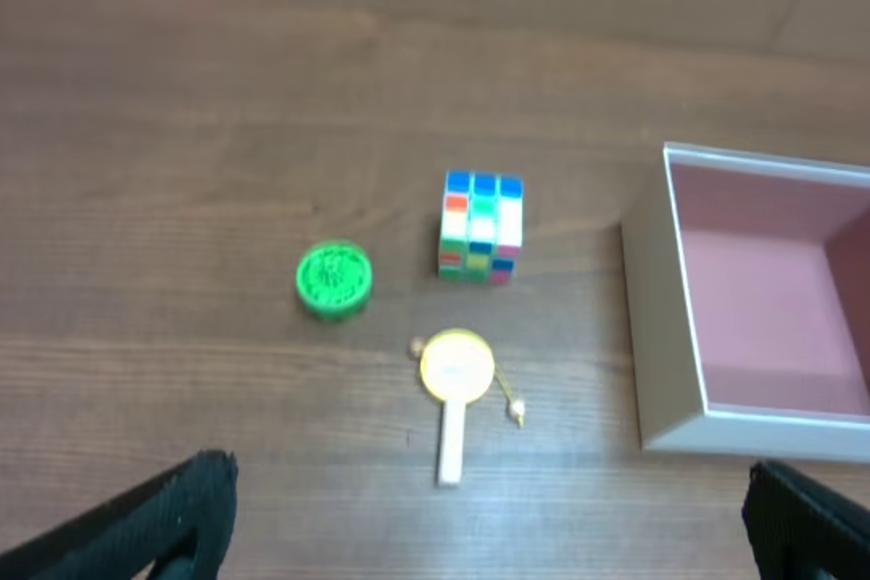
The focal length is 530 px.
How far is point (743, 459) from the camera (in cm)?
36.3
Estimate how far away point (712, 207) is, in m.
0.42
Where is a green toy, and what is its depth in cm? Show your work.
Location: (335, 271)
Endpoints: (334, 240), (334, 319)
Apparent size = 319 − 240 = 79 px
Real size ≈ 5.8 cm
Depth = focal length × real size / apparent size = 530 × 5.8 / 79 = 38.9 cm
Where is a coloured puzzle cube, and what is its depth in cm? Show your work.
Location: (482, 203)
Endpoints: (477, 281), (486, 172)
Apparent size = √((486 − 477)² + (281 − 172)²) = 109 px
Real size ≈ 8.0 cm
Depth = focal length × real size / apparent size = 530 × 8.0 / 109 = 38.9 cm
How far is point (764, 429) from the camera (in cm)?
29.5
